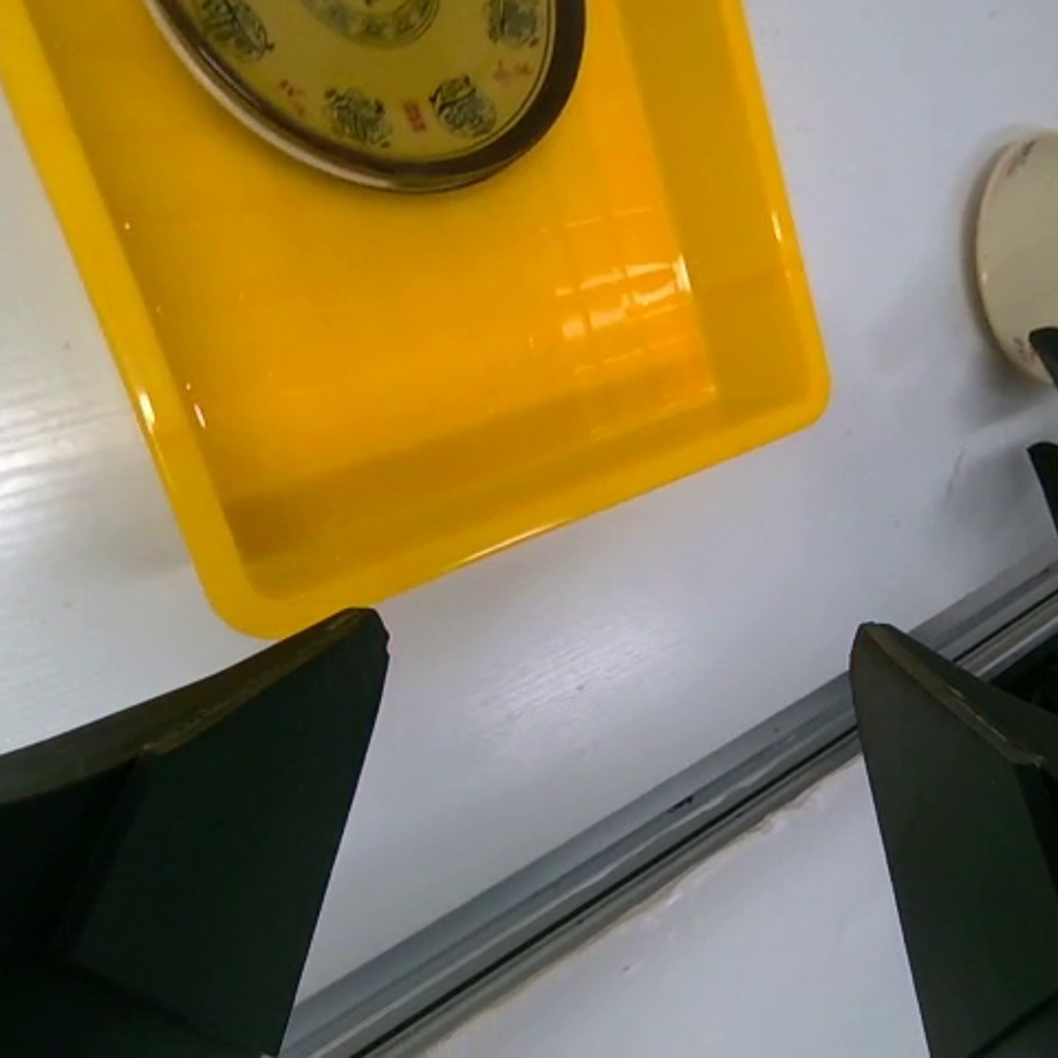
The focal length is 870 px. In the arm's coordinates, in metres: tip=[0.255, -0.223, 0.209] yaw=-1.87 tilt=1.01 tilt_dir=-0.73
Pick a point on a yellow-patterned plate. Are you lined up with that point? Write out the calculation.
Yellow-patterned plate: pixel (391, 93)
Where the gripper would land if it went straight down: (380, 589)
Gap right in the image ≈ 0.009 m
Gap up in the image ≈ 0.167 m
Image right, in the arm's axes = (cos(yaw), sin(yaw)) = (cos(-1.87), sin(-1.87)) = (-0.295, -0.956)
Image up, in the arm's axes = (-sin(yaw), cos(yaw)) = (0.956, -0.295)
Move = gap right × image right + gap up × image up = 0.009 × (-0.295, -0.956) + 0.167 × (0.956, -0.295) = (0.157, -0.058) m
New position = tip + move = (0.255, -0.223) + (0.157, -0.058) = (0.412, -0.281) m
Distance to move = √(0.157² + (-0.058)²) = 0.167 m
Lined up (within 0.02 m)? 0.167 ≥ 0.02, so no
